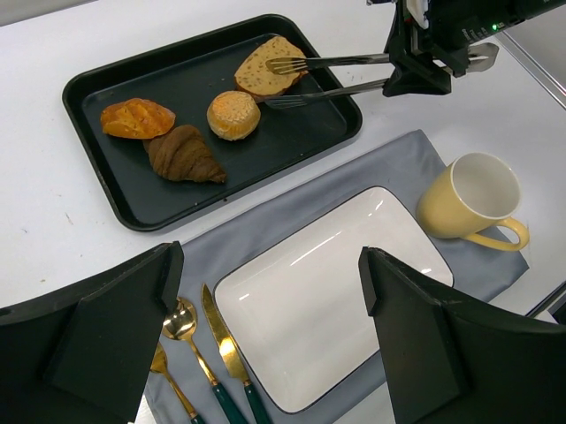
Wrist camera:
**Question:** Could a parallel gripper set to 0.8 inches close around the bread @ [136, 118]? Reply YES or NO.
**Answer:** NO

**Question:** Depth reading at the tray @ [183, 74] in inches?
**Answer:** It's roughly 19.1 inches from the lens.

